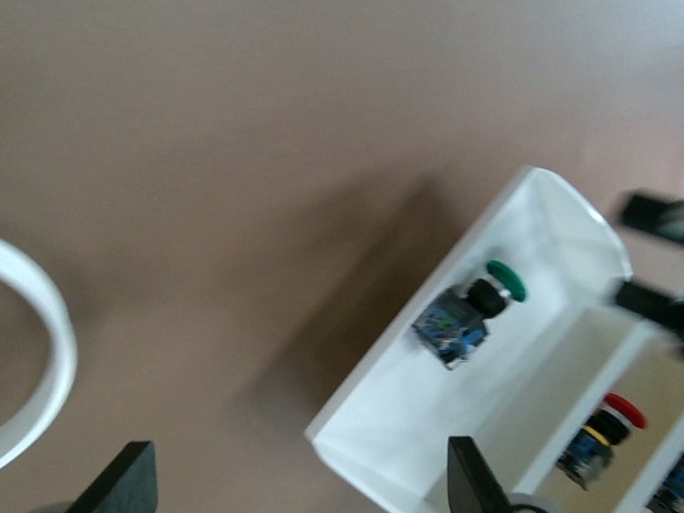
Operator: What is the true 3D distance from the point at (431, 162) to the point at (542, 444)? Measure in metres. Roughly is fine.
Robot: 0.25 m
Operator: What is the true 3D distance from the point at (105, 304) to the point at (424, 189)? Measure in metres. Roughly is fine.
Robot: 0.26 m
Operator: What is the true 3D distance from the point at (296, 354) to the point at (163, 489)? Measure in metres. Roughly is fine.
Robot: 0.14 m
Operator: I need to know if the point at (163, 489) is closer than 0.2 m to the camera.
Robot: no
